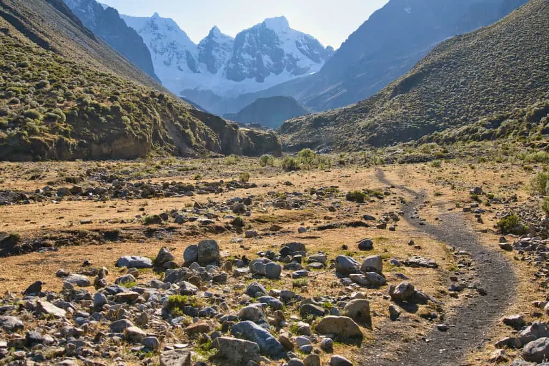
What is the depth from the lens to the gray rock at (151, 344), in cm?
678.1
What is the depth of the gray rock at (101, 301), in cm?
804.7
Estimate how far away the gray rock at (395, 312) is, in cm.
912.5
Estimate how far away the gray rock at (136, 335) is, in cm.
690.2
